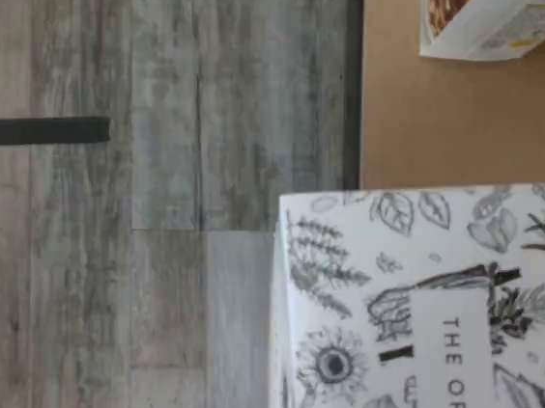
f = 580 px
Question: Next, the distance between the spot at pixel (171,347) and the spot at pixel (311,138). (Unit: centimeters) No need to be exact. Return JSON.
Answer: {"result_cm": 18}

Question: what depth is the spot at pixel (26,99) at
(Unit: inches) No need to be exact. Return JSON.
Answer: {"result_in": 16}

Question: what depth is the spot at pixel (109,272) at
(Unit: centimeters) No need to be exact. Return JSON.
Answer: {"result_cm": 41}

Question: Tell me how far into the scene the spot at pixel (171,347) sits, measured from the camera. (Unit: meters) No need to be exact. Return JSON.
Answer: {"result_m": 0.41}

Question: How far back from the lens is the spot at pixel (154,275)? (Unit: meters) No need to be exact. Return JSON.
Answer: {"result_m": 0.41}

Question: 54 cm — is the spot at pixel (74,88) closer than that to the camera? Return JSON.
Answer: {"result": true}

